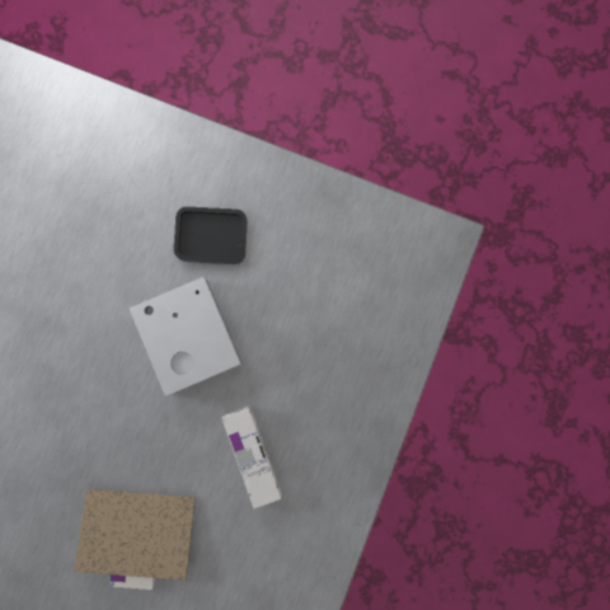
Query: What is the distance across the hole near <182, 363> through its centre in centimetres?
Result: 2.3
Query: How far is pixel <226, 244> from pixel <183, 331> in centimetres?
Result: 10.7
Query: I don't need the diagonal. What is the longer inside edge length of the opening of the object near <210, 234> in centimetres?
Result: 6.5
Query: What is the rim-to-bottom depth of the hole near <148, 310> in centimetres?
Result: 1.3
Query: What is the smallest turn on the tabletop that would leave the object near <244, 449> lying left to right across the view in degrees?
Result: 70
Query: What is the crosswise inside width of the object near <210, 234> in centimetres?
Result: 4.7
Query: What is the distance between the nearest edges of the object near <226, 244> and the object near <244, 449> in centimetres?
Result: 15.0
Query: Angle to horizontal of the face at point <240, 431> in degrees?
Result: 0
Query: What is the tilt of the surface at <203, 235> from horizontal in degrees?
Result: 0
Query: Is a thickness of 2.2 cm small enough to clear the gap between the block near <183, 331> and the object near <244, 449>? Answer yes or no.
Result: Yes
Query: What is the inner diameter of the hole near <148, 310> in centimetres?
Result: 1.0
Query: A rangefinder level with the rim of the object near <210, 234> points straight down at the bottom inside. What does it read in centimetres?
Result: 0.8
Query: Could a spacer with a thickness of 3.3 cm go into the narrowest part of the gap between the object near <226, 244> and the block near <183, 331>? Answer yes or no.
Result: No
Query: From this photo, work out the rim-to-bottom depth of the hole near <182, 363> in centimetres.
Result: 0.7
